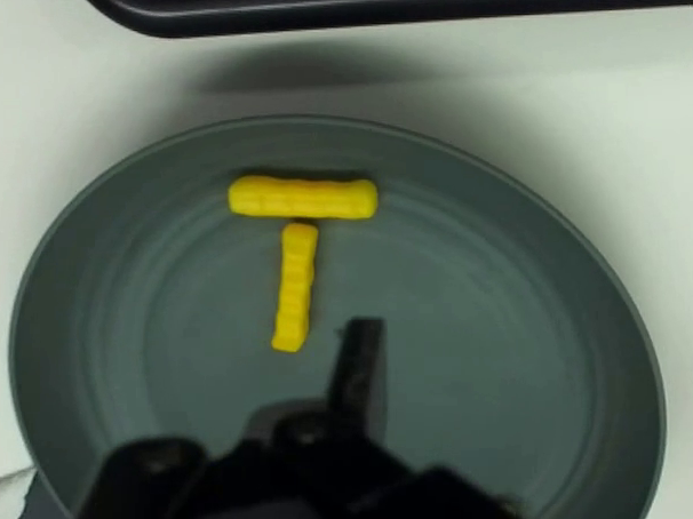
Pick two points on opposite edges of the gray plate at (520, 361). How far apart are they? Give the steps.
Real span: about 22.9 cm
Edge pixels: (17, 302), (647, 339)
Span in the image = sqrt((647 - 17)^2 + (339 - 302)^2) = 631 px
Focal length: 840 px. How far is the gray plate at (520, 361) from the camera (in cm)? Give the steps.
Distance from the camera = focal length * real span / span in the image = 840 * 22.9 / 631 = 30.5 cm
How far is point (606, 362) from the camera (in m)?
0.320
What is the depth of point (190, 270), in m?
0.327
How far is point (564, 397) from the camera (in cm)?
33.7
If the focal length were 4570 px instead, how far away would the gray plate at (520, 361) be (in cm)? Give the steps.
Distance from the camera = focal length * real span / span in the image = 4570 * 22.9 / 631 = 165.9 cm
